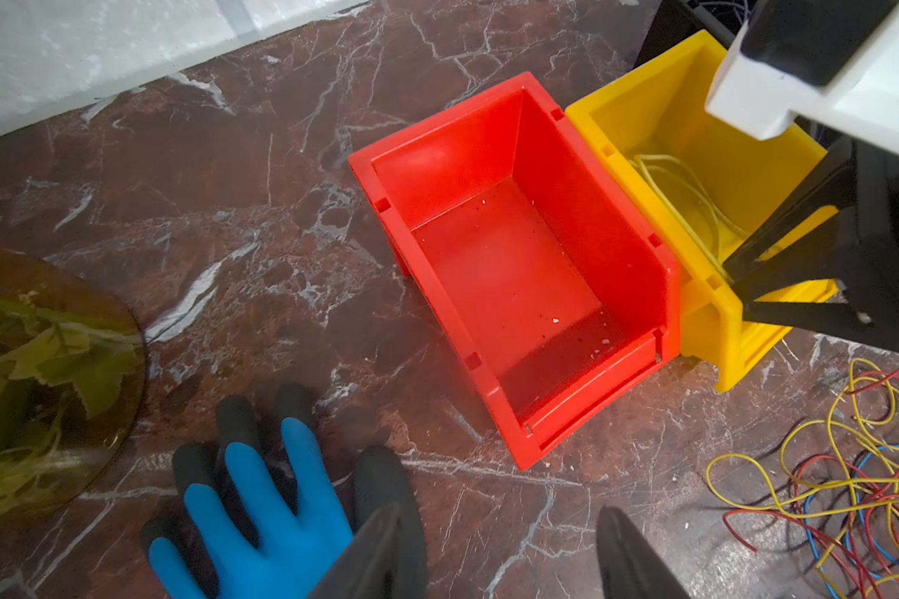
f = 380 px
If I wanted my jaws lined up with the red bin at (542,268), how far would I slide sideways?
3.2cm to the right or so.
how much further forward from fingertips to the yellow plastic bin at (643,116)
Looks like 24.5cm.
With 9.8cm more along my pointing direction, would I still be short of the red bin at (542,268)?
Yes.
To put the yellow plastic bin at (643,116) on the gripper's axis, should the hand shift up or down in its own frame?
Shift up.
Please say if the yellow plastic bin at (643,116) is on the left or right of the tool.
Right, no doubt.
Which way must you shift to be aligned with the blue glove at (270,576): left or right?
Left, as far as I can tell.
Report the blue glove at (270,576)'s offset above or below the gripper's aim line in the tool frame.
Go 10.8cm down.
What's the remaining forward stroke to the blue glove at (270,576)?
The blue glove at (270,576) is 5.1cm ahead.
